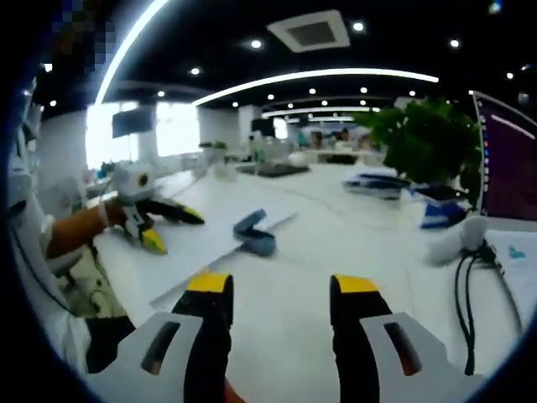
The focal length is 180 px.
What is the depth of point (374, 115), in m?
0.390
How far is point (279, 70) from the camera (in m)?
3.490
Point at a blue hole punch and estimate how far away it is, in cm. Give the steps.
Pixel: (260, 243)
Endpoints: (247, 216), (262, 256)
Span in the image = √((262 - 247)² + (256 - 216)²) = 43 px
Physical span ≈ 5.5 cm
Depth = focal length · physical span / span in the image = 180 · 5.5 / 43 = 23.0 cm
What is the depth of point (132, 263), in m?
0.182
